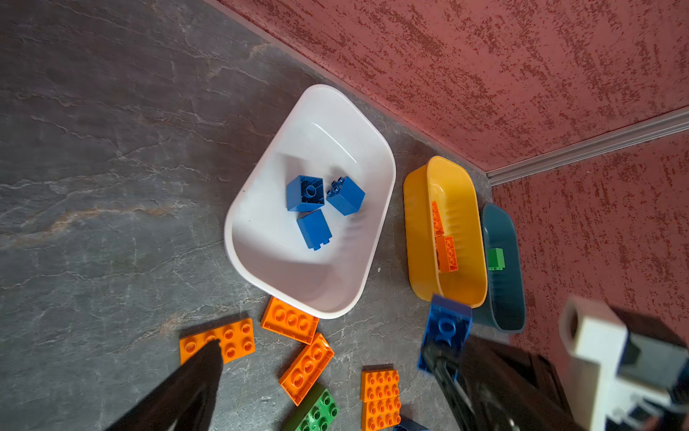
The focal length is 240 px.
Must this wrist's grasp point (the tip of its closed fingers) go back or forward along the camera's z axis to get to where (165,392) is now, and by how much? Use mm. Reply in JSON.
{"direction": "back", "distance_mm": 26}

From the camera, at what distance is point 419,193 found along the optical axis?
41.3cm

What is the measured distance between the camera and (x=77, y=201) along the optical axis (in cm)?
20.1

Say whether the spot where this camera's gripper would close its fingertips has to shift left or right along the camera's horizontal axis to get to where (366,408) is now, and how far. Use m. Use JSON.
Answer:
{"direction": "right", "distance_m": 0.033}

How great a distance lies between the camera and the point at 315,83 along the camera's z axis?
1.251 ft

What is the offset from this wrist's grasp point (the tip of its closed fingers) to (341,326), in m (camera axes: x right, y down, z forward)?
(0.000, 0.091, 0.233)

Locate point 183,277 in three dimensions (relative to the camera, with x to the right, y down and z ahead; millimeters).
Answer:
(-153, 58, 234)

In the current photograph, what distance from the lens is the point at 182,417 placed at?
0.241 feet

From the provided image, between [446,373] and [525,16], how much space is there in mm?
421

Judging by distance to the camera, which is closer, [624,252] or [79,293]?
[79,293]

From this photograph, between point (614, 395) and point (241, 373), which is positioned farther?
point (241, 373)

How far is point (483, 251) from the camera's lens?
46.5 cm

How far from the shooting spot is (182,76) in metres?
0.27

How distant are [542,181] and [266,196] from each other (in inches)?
29.49

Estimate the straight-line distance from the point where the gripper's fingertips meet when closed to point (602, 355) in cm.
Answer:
17.3

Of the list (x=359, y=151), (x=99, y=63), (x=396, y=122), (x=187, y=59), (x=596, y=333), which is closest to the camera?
(x=596, y=333)

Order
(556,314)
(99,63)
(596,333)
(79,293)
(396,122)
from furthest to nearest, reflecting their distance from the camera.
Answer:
(556,314) → (396,122) → (99,63) → (79,293) → (596,333)

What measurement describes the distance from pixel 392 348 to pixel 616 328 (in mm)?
278

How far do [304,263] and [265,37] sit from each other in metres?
0.30

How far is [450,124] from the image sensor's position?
21.41 inches

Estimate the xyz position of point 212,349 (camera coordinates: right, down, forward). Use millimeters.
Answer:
(-47, 46, 88)

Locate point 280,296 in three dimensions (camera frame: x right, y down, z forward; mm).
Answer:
(-56, 70, 219)

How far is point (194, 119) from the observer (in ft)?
0.88

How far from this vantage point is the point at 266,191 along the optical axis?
0.970 feet

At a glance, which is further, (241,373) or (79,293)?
(241,373)

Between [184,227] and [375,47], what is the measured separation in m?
0.36

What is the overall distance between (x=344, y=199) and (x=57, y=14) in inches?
12.46
